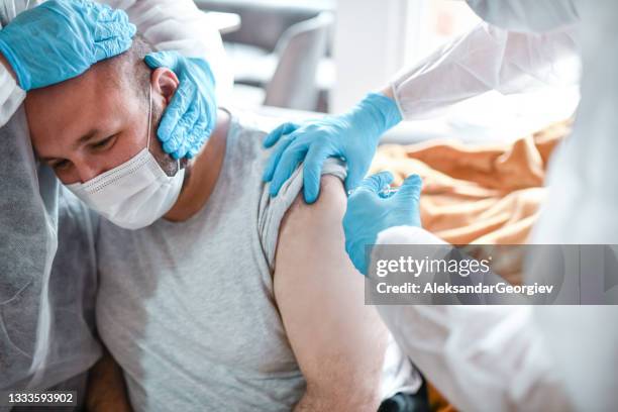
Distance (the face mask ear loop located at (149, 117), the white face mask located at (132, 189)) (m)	0.10
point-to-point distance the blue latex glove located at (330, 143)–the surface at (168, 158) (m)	0.22
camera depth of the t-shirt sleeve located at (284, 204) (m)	1.38
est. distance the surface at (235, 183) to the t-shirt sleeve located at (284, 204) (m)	0.11
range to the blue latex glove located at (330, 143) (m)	1.43
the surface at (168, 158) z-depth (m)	1.40
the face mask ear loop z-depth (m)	1.40
